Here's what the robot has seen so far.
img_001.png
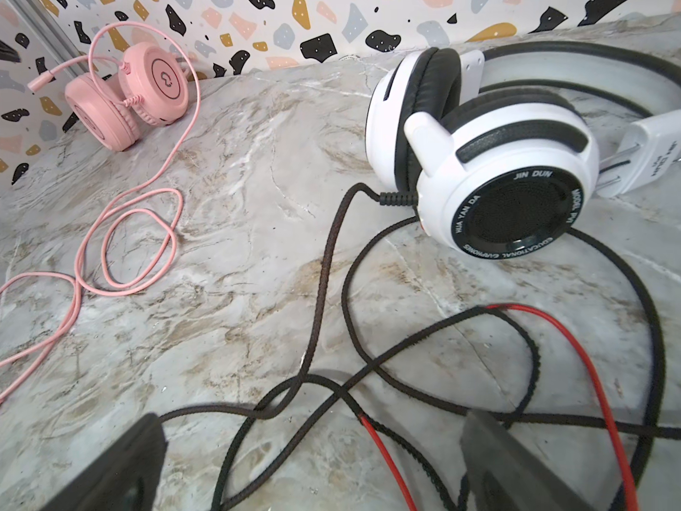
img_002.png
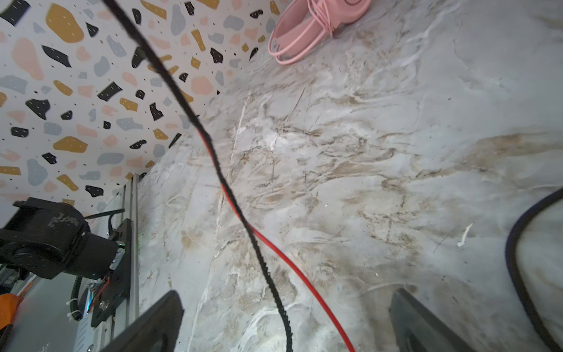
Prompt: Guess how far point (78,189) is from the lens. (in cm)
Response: 60.2 centimeters.

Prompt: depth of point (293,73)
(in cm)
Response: 42.3 centimeters.

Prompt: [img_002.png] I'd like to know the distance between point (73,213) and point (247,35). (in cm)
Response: 59.9 centimeters.

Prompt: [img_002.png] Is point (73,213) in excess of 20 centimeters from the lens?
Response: Yes.

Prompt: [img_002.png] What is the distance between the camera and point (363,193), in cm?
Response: 20.4 centimeters.

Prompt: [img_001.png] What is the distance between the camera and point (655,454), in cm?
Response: 16.7 centimeters.

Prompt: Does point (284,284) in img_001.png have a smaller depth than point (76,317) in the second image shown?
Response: Yes.

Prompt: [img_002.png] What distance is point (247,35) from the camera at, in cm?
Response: 66.6 centimeters.

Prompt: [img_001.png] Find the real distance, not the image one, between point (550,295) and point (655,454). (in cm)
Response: 8.2 centimeters.

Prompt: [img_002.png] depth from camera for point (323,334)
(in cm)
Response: 16.1 centimeters.

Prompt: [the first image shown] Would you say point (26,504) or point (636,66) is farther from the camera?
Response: Point (636,66).

